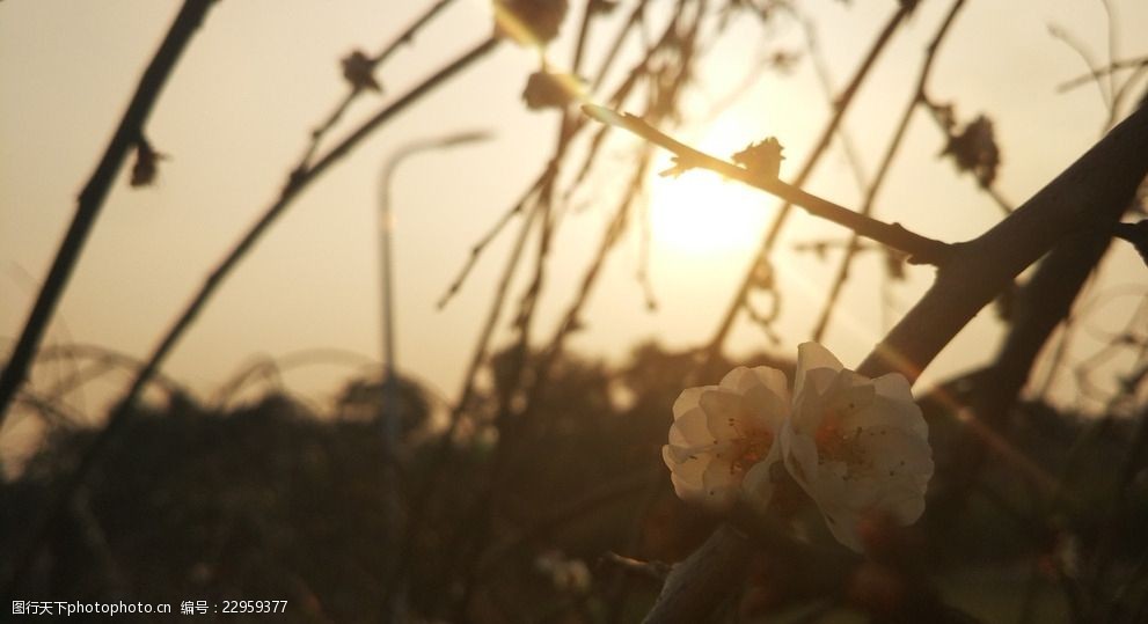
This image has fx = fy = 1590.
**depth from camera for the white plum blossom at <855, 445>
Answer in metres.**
0.246

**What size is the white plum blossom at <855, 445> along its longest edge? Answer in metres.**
0.031

